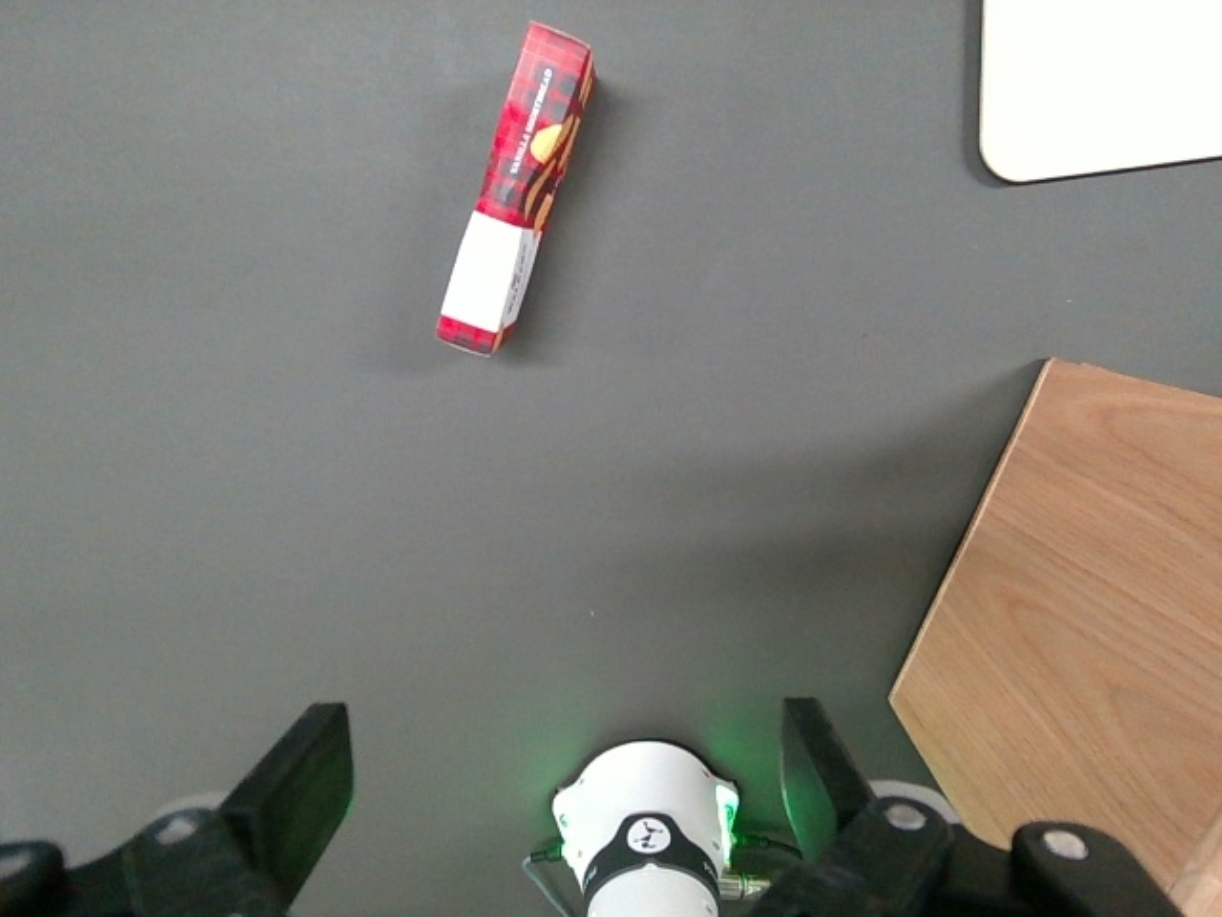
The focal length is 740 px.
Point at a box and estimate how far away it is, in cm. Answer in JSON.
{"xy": [554, 77], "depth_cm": 47.2}
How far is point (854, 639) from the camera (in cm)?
70.9
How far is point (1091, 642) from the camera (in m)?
0.487
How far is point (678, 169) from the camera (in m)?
0.577
